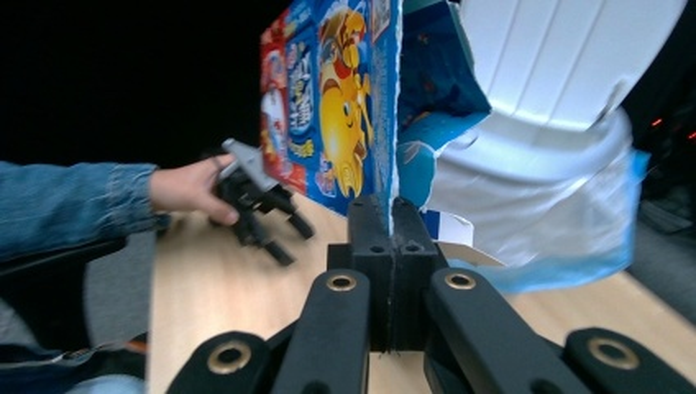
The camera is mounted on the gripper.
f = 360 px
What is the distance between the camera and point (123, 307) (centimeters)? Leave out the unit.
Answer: 111.1
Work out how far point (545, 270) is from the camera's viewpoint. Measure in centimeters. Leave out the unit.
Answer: 25.1
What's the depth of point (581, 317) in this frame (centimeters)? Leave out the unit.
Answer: 42.9
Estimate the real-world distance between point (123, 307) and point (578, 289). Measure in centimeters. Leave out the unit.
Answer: 121.6
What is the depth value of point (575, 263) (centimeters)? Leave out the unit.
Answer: 24.5
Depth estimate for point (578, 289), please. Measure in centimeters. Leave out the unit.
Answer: 46.2
